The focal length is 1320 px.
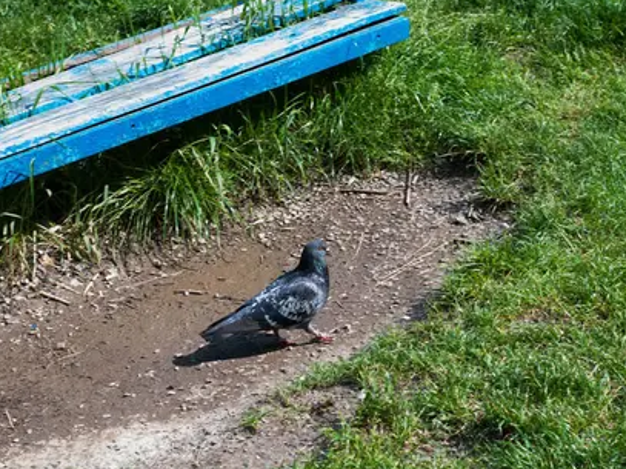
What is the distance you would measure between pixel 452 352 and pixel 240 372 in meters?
0.84

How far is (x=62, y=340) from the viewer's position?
17.8ft

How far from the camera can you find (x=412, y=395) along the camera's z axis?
15.3ft

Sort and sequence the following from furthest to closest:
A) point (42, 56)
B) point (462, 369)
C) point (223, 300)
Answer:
1. point (42, 56)
2. point (223, 300)
3. point (462, 369)

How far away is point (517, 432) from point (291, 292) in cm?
116

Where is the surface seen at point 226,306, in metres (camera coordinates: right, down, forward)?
(-0.36, 0.31, 5.58)

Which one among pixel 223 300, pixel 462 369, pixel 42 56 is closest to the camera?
pixel 462 369

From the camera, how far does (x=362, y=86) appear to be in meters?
6.50

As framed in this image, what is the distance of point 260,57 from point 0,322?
1.65 m

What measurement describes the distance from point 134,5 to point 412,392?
371 cm

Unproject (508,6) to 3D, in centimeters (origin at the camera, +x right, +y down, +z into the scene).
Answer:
(112, -131, 760)

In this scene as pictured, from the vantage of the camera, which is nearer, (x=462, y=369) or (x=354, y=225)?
(x=462, y=369)

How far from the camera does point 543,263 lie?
5.40 m

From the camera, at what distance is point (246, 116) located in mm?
6214

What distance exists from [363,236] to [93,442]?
1831 millimetres

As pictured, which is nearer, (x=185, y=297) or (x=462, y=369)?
(x=462, y=369)

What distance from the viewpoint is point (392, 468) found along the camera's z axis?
13.9 feet

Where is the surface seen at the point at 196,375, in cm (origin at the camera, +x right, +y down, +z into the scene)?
(-45, 55, 511)

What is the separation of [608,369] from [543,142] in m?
1.86

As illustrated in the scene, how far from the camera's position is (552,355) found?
15.6ft

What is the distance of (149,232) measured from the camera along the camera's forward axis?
594 cm

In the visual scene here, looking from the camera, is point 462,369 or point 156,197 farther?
point 156,197

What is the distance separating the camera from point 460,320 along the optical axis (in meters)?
5.11
